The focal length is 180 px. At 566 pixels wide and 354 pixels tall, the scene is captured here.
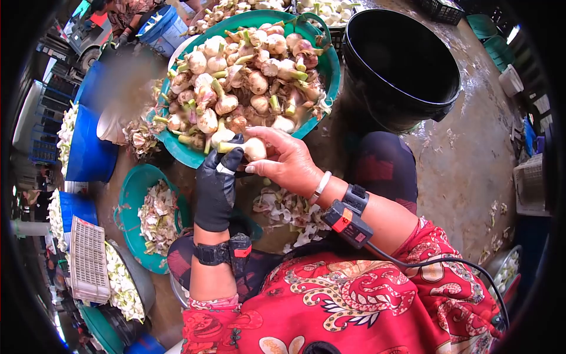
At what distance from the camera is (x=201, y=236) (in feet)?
0.826

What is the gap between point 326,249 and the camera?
322 millimetres

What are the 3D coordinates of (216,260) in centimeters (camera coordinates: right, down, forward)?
(-10.4, 14.3, 25.0)

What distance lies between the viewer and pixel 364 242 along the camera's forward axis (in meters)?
0.203

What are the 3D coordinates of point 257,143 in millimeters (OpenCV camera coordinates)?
(-38, -40, 271)

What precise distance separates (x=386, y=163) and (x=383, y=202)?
0.214 ft

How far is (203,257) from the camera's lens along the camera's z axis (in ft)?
0.804

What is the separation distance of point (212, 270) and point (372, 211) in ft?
0.856

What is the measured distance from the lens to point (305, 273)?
24.6cm

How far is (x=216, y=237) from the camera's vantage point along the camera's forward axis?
259 mm

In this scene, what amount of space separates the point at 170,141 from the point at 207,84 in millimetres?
194

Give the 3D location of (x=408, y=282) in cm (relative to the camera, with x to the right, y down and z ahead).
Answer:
(15.0, 13.3, 14.3)

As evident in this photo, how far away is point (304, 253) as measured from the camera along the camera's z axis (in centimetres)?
34.1

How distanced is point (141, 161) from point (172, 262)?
3.077 feet

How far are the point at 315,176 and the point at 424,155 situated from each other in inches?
28.20

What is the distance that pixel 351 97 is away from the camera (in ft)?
1.608

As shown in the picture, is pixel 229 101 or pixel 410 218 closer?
pixel 410 218

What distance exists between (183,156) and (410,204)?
515 millimetres

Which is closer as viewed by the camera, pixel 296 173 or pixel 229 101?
pixel 296 173

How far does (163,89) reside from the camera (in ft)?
1.593
